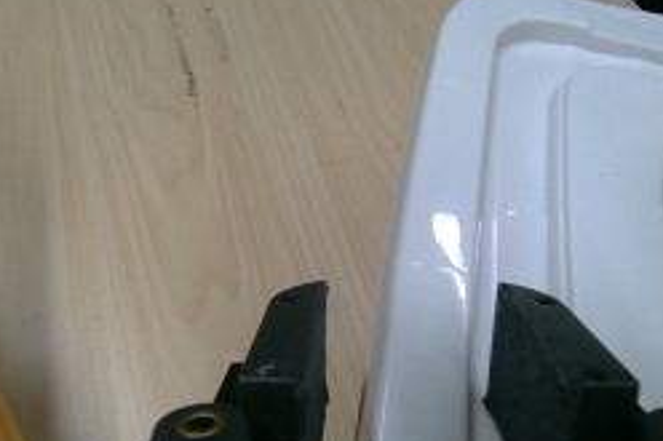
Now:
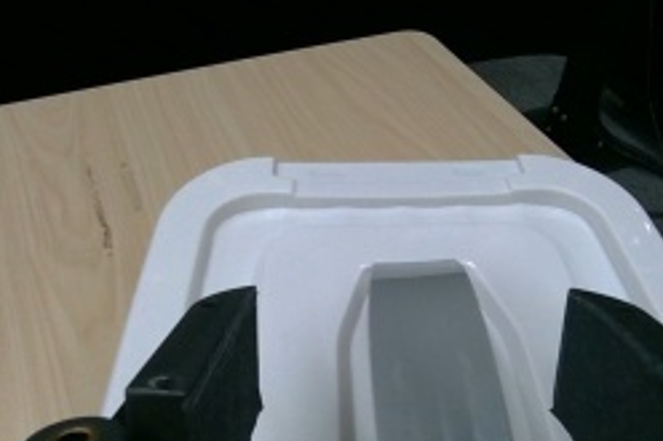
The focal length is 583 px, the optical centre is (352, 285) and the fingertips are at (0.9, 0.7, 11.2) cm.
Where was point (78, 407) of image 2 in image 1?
[166, 264]
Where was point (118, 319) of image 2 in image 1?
[209, 174]
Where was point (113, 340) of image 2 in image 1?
[201, 196]
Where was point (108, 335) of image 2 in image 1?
[196, 190]
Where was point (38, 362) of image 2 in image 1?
[121, 208]
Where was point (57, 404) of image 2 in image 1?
[143, 256]
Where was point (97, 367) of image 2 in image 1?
[187, 221]
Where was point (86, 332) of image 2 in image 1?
[172, 184]
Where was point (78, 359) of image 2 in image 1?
[165, 210]
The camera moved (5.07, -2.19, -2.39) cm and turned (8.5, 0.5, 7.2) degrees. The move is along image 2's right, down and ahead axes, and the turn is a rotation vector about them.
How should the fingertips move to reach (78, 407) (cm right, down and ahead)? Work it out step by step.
In image 1: (166, 264)
Lens distortion: small
Without the rotation = (166, 264) rotated by (-8.5, -0.5, -7.2) degrees = (163, 375)
Parallax in x = 163 - 78 = 85 px
Pixels from centre = 163 - 352 = -189 px
Depth = (focal length * move right - pixels from centre * move ahead) / parallax = (583 * 5.07 - (-189) * (-2.39)) / 85 = (2955.81 - 451.71) / 85 = 2504.1 / 85 = 29.5 cm
Right of the camera = (x - centre x) * depth / focal length = (78 - 352) * 29.5 / 583 = -13.9 cm
Down from the camera = (y - centre y) * depth / focal length = (407 - 285) * 29.5 / 583 = 6.2 cm
Offset = (right, down, depth) - fingertips = (-13.9, 6.2, 29.5) - (0.9, 0.7, 11.2) = (-14.8, 5.5, 18.3) cm
Is that point where the fingertips would close? no
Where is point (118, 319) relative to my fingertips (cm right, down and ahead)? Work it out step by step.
In image 1: (209, 174)
Lens distortion: small
Without the rotation = (209, 174) rotated by (-8.5, -0.5, -7.2) degrees = (198, 280)
Parallax in x = 198 - 118 = 80 px
Pixels from centre = 198 - 352 = -154 px
Depth = (focal length * move right - pixels from centre * move ahead) / parallax = (583 * 5.07 - (-154) * (-2.39)) / 80 = (2955.81 - 368.06) / 80 = 2587.75 / 80 = 32.3 cm
Right of the camera = (x - centre x) * depth / focal length = (118 - 352) * 32.3 / 583 = -13.0 cm
Down from the camera = (y - centre y) * depth / focal length = (319 - 285) * 32.3 / 583 = 1.9 cm
Offset = (right, down, depth) - fingertips = (-13.0, 1.9, 32.3) - (0.9, 0.7, 11.2) = (-13.9, 1.2, 21.1) cm
Is that point where the fingertips would close? no
